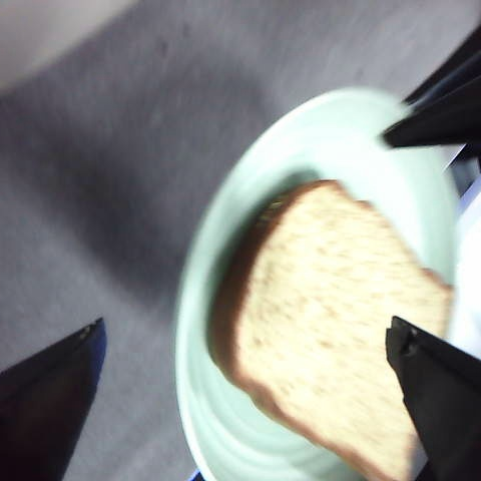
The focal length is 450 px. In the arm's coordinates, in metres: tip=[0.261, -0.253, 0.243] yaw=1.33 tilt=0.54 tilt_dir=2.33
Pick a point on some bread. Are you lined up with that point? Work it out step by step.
Bread: pixel (317, 281)
Going straight down, the gripper lands at: (202, 318)
Error right in the picture ≈ 0.058 m
Error up in the picture ≈ 0.015 m
Picture right, in the arm's axes = (cos(yaw), sin(yaw)) = (cos(1.33), sin(1.33)) = (0.238, 0.971)
Picture up, in the arm's axes = (-sin(yaw), cos(yaw)) = (-0.971, 0.238)
Move = error right × picture right + error up × picture up = 0.058 × (0.238, 0.971) + 0.015 × (-0.971, 0.238) = (-0.001, 0.060) m
Goal = tip + move = (0.261, -0.253) + (-0.001, 0.060) = (0.260, -0.193) m
Distance to move = √((-0.001)² + 0.060²) = 0.060 m
Lined up (within 0.02 m)? 0.060 ≥ 0.02, so no
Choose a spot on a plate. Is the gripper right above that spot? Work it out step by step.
Plate: pixel (326, 139)
Going straight down, the gripper lands at: (202, 318)
Error right in the picture ≈ 0.063 m
Error up in the picture ≈ 0.083 m
Picture right, in the arm's axes = (cos(yaw), sin(yaw)) = (cos(1.33), sin(1.33)) = (0.238, 0.971)
Picture up, in the arm's axes = (-sin(yaw), cos(yaw)) = (-0.971, 0.238)
Move = error right × picture right + error up × picture up = 0.063 × (0.238, 0.971) + 0.083 × (-0.971, 0.238) = (-0.066, 0.081) m
Goal = tip + move = (0.261, -0.253) + (-0.066, 0.081) = (0.195, -0.172) m
Distance to move = √((-0.066)² + 0.081²) = 0.104 m
Lined up (within 0.02 m)? 0.104 ≥ 0.02, so no
